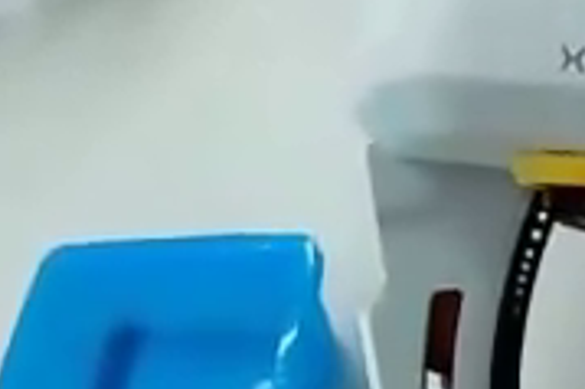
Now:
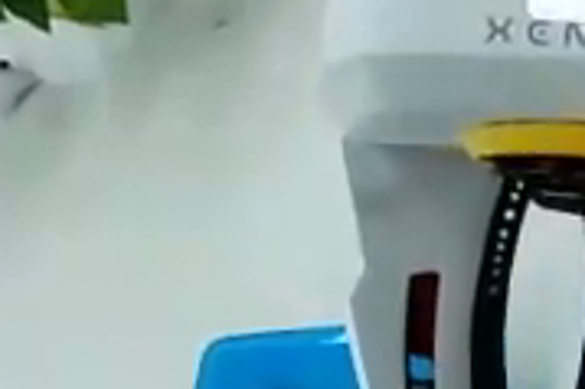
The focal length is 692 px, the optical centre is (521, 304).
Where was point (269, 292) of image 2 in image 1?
[138, 223]
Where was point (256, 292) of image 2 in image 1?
[125, 223]
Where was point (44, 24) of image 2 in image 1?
out of view
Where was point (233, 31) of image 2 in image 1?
out of view
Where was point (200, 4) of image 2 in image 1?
out of view
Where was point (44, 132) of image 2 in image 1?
out of view
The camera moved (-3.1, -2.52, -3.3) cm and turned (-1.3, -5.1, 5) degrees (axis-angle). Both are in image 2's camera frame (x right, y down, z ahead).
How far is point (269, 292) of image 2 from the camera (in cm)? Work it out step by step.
Match in image 1: (138, 223)
Lens distortion: too large to triangulate
Estimated depth ≈ 35.5 cm
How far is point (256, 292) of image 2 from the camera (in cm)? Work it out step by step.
Match in image 1: (125, 223)
Lens distortion: too large to triangulate
Estimated depth ≈ 35.6 cm
